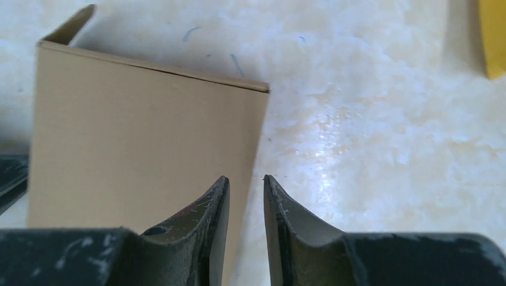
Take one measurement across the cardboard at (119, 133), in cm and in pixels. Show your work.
True size ~ 18.4 cm
Endpoints: (34, 108), (251, 172)
Size in pixels = sqrt((251 - 34)**2 + (172 - 108)**2) = 226 px
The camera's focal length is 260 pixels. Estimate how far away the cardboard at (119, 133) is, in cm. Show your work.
Distance = focal length * true size / size in pixels = 260 * 18.4 / 226 = 21.2 cm
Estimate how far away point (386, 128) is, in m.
0.251
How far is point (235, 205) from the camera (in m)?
0.220
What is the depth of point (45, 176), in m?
0.218
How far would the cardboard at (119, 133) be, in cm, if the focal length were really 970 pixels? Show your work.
Distance = focal length * true size / size in pixels = 970 * 18.4 / 226 = 79.0 cm
